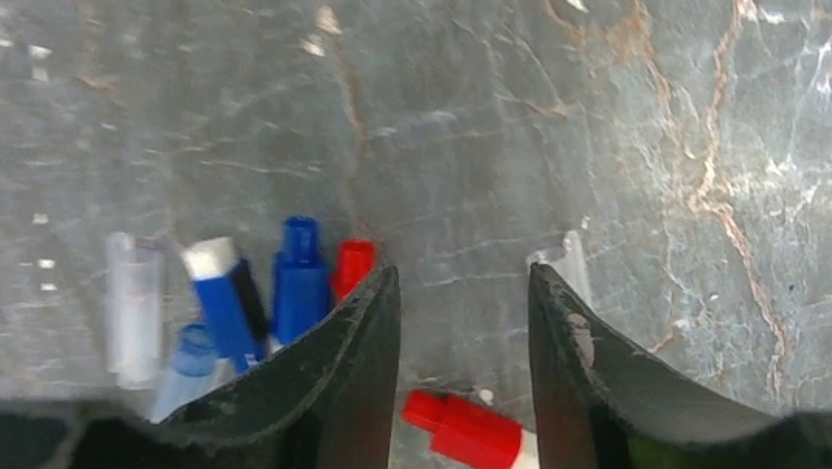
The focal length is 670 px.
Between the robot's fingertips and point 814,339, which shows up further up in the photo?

The robot's fingertips

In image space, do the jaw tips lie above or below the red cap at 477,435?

Above

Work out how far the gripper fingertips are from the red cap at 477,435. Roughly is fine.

Approx. 57 millimetres

